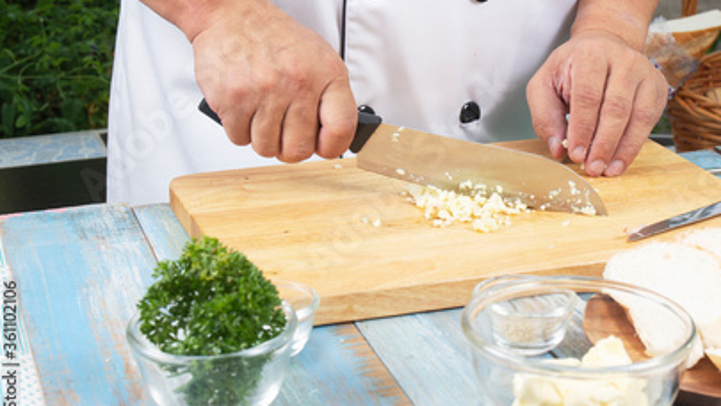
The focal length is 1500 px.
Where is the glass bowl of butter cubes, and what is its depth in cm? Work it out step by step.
Pixel: (575, 364)
Edges: (465, 335), (677, 389)
Size in pixels = √((677 − 465)² + (389 − 335)²) = 219 px
Actual size ≈ 11.4 cm
Depth = focal length × actual size ÷ size in pixels = 1500 × 11.4 ÷ 219 = 78.1 cm
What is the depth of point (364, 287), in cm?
97.5
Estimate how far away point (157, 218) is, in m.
1.132
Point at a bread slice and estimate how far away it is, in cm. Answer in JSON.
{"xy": [686, 291], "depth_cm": 87.6}
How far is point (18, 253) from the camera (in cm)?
104.0
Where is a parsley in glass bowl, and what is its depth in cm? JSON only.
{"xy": [212, 337], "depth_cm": 78.5}
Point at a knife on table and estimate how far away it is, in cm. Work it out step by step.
Pixel: (467, 168)
Edges: (200, 104), (602, 203)
Size in pixels = √((602 − 200)² + (203 − 104)²) = 414 px
Actual size ≈ 32.3 cm
Depth = focal length × actual size ÷ size in pixels = 1500 × 32.3 ÷ 414 = 117.0 cm
